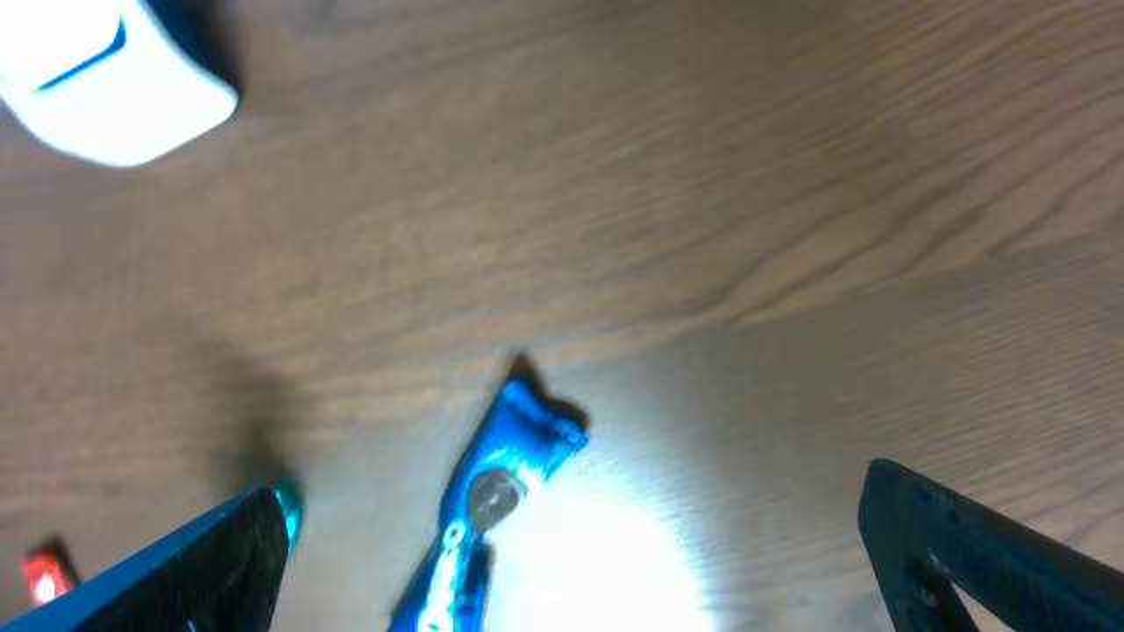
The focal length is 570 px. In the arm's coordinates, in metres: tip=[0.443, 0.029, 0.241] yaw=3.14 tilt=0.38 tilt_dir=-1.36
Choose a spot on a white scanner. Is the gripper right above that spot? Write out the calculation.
White scanner: pixel (115, 90)
Spot straight below the gripper: (594, 347)
Offset right in the image ≈ -0.241 m
Offset up in the image ≈ 0.136 m
Image right, in the arm's axes = (cos(yaw), sin(yaw)) = (cos(3.14), sin(3.14)) = (-1.000, 0.002)
Image up, in the arm's axes = (-sin(yaw), cos(yaw)) = (-0.002, -1.000)
Move = offset right * image right + offset up * image up = -0.241 * (-1.000, 0.002) + 0.136 * (-0.002, -1.000) = (0.241, -0.136) m
Goal = tip + move = (0.443, 0.029) + (0.241, -0.136) = (0.684, -0.107) m
Distance to move = sqrt(0.241^2 + (-0.136)^2) = 0.277 m
Lined up (within 0.02 m)? 0.277 >= 0.02, so no
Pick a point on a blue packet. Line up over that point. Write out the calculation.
Blue packet: pixel (529, 438)
Spot straight below the gripper: (594, 347)
Offset right in the image ≈ -0.035 m
Offset up in the image ≈ -0.050 m
Image right, in the arm's axes = (cos(yaw), sin(yaw)) = (cos(3.14), sin(3.14)) = (-1.000, 0.002)
Image up, in the arm's axes = (-sin(yaw), cos(yaw)) = (-0.002, -1.000)
Move = offset right * image right + offset up * image up = -0.035 * (-1.000, 0.002) + (-0.050) * (-0.002, -1.000) = (0.035, 0.050) m
Goal = tip + move = (0.443, 0.029) + (0.035, 0.050) = (0.478, 0.079) m
Distance to move = sqrt(0.035^2 + 0.050^2) = 0.061 m
Already lined up (within 0.02 m)? 0.061 >= 0.02, so no
